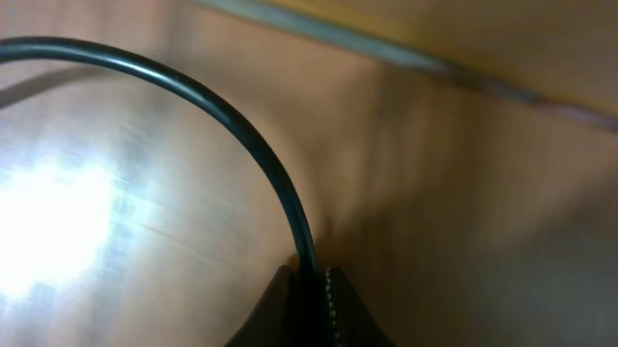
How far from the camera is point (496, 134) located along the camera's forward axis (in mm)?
115

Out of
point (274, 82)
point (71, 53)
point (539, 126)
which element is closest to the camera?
point (71, 53)

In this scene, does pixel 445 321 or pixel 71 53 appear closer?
pixel 71 53

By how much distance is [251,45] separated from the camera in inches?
3.77

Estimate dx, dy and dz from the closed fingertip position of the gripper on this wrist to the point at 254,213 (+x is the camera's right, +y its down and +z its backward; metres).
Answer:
(-0.017, -0.021, -0.002)

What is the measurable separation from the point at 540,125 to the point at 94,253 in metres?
0.158

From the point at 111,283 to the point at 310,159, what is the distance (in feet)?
0.226

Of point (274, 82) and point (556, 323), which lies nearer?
point (274, 82)

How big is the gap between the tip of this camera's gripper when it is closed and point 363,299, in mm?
23

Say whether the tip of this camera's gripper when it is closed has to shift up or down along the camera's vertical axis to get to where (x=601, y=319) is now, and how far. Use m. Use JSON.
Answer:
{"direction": "down", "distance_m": 0.026}

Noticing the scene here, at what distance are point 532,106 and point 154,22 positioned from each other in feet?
0.436

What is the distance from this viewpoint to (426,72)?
10.8 centimetres

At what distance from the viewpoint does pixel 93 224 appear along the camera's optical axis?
0.289 feet

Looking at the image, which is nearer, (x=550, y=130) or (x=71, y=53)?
(x=71, y=53)

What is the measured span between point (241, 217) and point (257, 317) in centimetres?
3.7

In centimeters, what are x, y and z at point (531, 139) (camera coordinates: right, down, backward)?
(8.4, -1.3, -11.8)

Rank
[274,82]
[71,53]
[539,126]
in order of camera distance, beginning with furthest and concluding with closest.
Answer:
[539,126] → [274,82] → [71,53]

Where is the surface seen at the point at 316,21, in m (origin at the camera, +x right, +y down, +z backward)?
(0.001, -0.049, -0.099)

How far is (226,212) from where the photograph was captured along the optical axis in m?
0.096

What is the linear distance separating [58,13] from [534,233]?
172mm

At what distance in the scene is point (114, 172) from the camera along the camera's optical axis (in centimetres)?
8.9

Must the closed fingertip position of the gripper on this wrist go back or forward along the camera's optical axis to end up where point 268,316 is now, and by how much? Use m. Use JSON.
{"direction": "back", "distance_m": 0.030}

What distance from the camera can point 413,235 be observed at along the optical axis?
0.109 metres

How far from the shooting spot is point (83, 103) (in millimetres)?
87

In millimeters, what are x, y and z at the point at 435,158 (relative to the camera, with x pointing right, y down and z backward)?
(44, -5, -110)

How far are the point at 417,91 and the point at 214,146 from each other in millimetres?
70

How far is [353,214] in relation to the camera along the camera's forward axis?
0.104m
